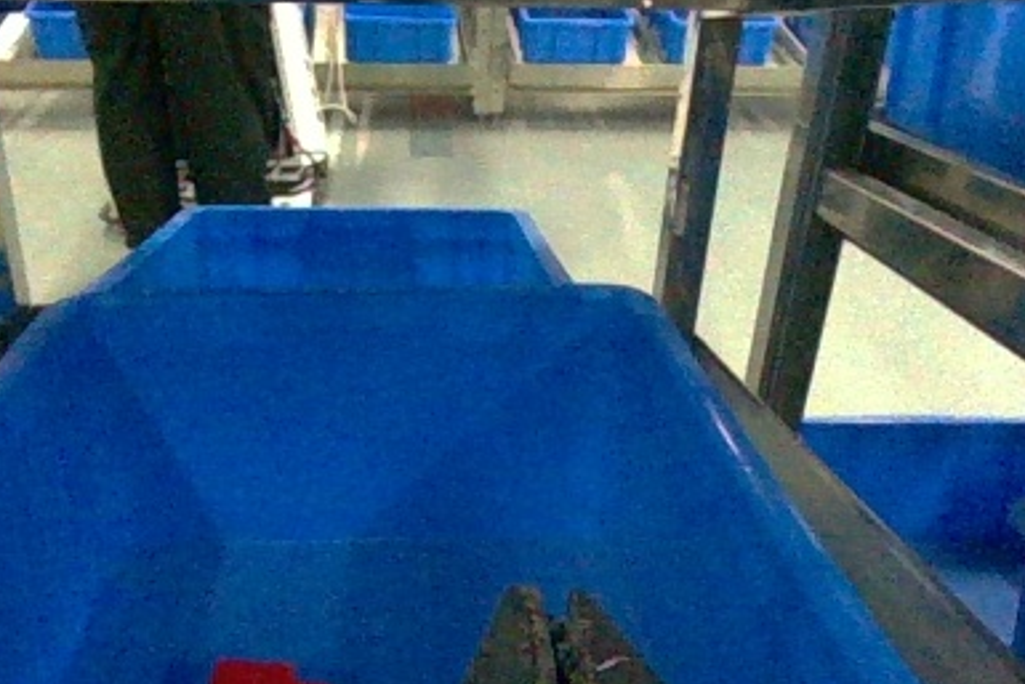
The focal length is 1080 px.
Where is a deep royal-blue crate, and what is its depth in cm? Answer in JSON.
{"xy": [214, 248], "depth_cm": 101.0}
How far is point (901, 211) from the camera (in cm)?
82.2
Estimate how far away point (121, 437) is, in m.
0.601
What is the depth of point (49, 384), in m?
0.524
